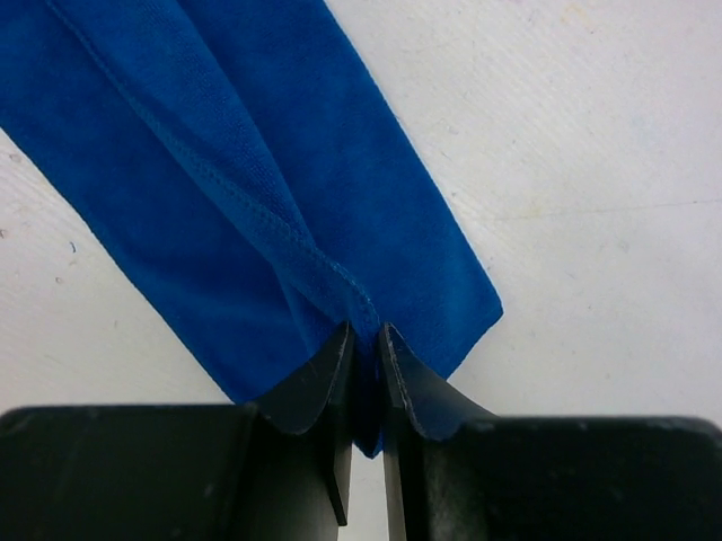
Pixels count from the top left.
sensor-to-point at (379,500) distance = 253 millimetres.
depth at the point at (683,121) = 243 millimetres.
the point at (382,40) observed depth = 216 millimetres.
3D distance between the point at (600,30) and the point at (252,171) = 194 millimetres.
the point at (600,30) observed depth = 229 millimetres.
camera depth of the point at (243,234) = 217 millimetres.
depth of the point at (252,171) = 196 millimetres.
